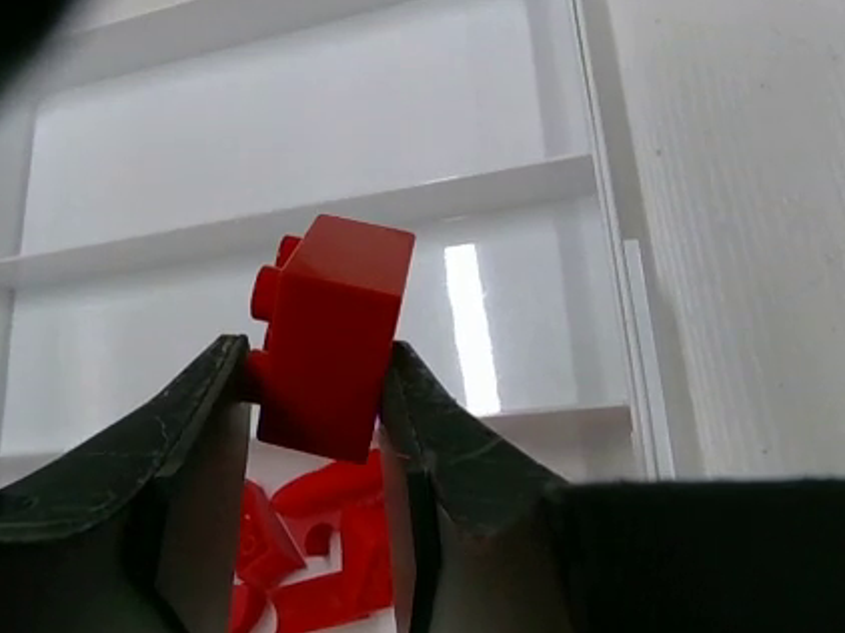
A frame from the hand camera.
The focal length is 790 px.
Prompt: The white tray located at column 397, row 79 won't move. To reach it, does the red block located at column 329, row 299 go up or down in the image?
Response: up

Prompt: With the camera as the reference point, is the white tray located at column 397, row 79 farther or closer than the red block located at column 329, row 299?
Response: farther

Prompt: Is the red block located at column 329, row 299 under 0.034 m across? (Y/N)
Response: Y

